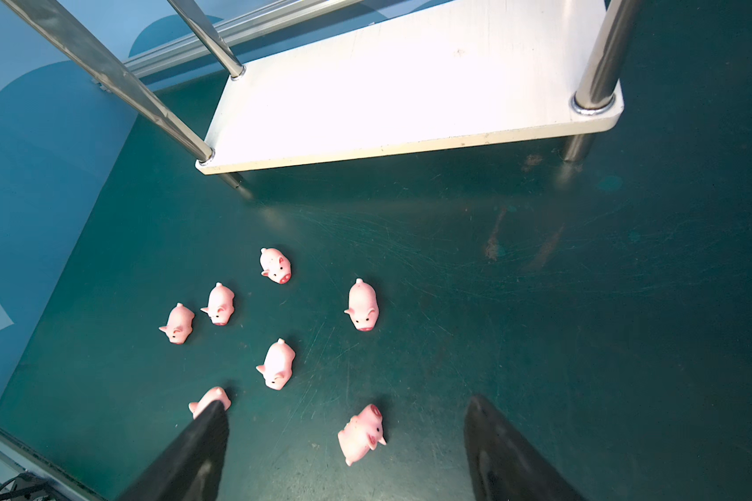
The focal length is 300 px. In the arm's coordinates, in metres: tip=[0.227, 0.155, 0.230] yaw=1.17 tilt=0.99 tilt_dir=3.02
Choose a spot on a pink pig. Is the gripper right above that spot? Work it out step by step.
Pink pig: at (360, 435)
Going straight down, the gripper lands at: (426, 405)
Offset right in the image ~ -0.056 m
Offset up in the image ~ -0.022 m
Image right, in the arm's axes = (cos(yaw), sin(yaw)) = (cos(1.17), sin(1.17)) = (0.390, 0.921)
Image up, in the arm's axes = (-sin(yaw), cos(yaw)) = (-0.921, 0.390)
Move = offset right * image right + offset up * image up = -0.056 * (0.390, 0.921) + (-0.022) * (-0.921, 0.390) = (-0.002, -0.060) m
New position = tip + move = (0.227, 0.155) + (-0.002, -0.060) = (0.225, 0.095) m
Length of the move = sqrt((-0.002)**2 + (-0.060)**2) = 0.060 m
Lined up (within 0.02 m)? 0.060 >= 0.02, so no
